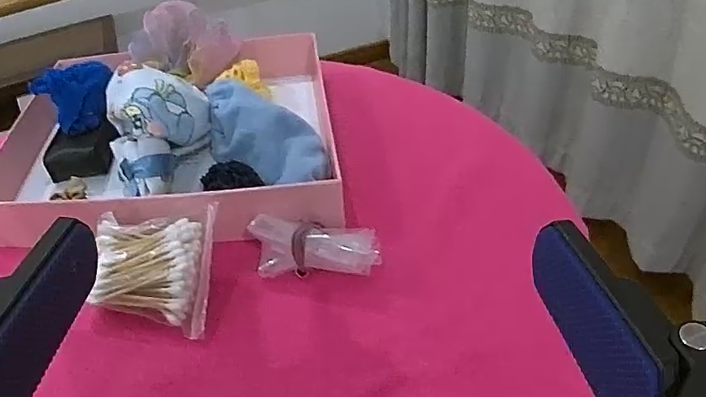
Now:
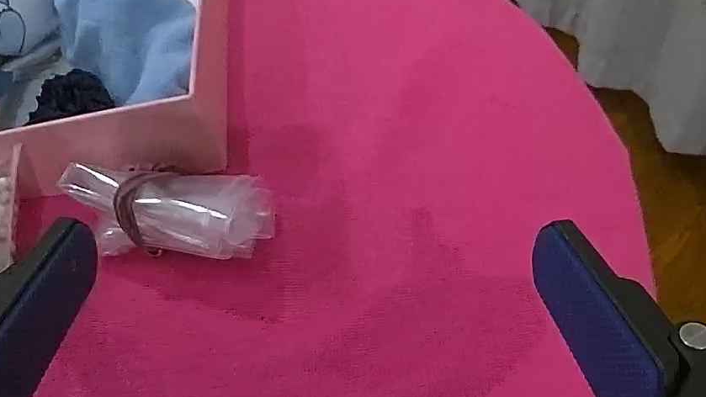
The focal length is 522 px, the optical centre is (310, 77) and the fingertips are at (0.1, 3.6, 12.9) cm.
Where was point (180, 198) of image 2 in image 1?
[335, 238]
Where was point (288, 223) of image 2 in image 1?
[388, 259]
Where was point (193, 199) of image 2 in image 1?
[343, 239]
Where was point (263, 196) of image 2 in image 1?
[378, 241]
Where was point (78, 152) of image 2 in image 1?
[258, 210]
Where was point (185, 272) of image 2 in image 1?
[326, 287]
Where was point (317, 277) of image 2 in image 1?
[408, 297]
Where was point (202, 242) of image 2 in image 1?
[355, 264]
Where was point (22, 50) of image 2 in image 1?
[188, 141]
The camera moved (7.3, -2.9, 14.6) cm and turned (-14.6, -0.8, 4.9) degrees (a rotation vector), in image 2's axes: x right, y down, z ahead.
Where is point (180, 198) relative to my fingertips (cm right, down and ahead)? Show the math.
Match in image 1: (335, 238)
Lens distortion: small
With the camera's turn undone = (335, 238) rotated by (14.6, 0.8, -4.9) degrees = (349, 98)
Parallax in x = 349 − 180 = 169 px
Pixels from centre = 349 − 310 = 39 px
Depth = (focal length × move right − pixels from centre × move ahead) / parallax = (522 × 7.3 − 39 × 14.6) / 169 = (3810.6 − 569.4) / 169 = 3241.2 / 169 = 19.2 cm
Right of the camera ≈ -5.0 cm
Down from the camera ≈ 4.6 cm
Offset = (right, down, depth) − fingertips = (-5.0, 4.6, 19.2) − (0.1, 3.6, 12.9) = (-5.1, 1.0, 6.3) cm
Between the fingers? no
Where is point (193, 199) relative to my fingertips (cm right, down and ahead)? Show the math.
Match in image 1: (343, 239)
Lens distortion: small
With the camera's turn undone = (343, 239) rotated by (14.6, 0.8, -4.9) degrees = (356, 98)
Parallax in x = 356 − 193 = 163 px
Pixels from centre = 356 − 310 = 46 px
Depth = (focal length × move right − pixels from centre × move ahead) / parallax = (522 × 7.3 − 46 × 14.6) / 163 = (3810.6 − 671.6) / 163 = 3139 / 163 = 19.3 cm
Right of the camera ≈ -4.5 cm
Down from the camera ≈ 4.7 cm
Offset = (right, down, depth) − fingertips = (-4.5, 4.7, 19.3) − (0.1, 3.6, 12.9) = (-4.6, 1.1, 6.4) cm
Between the fingers? no
